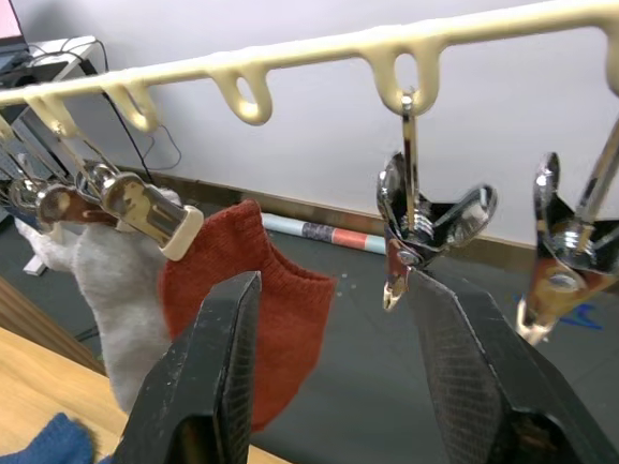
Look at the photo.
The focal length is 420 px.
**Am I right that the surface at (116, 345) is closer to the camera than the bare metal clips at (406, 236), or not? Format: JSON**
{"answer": false}

